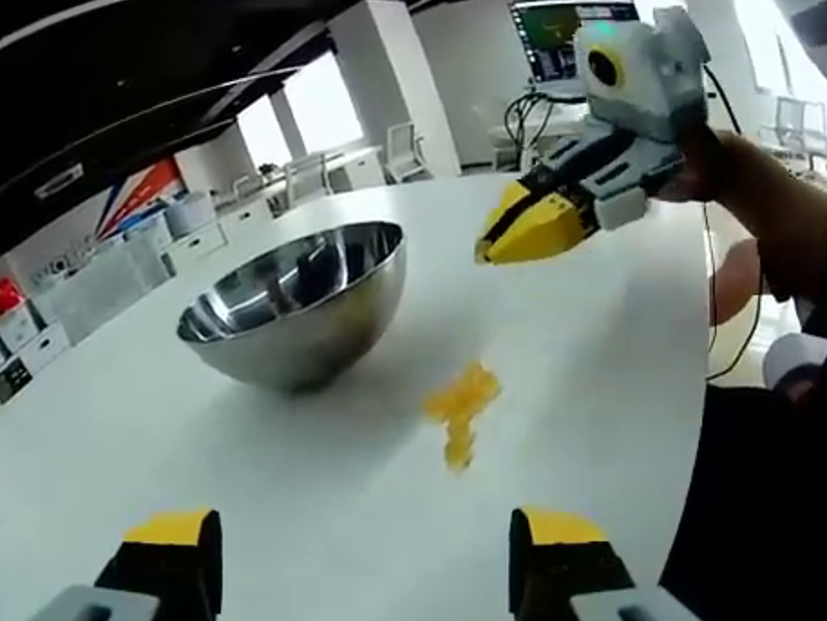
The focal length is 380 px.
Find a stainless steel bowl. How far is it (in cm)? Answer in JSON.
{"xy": [288, 323], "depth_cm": 22.8}
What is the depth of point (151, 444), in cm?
32.0
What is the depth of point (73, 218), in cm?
595.0
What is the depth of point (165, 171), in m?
6.414
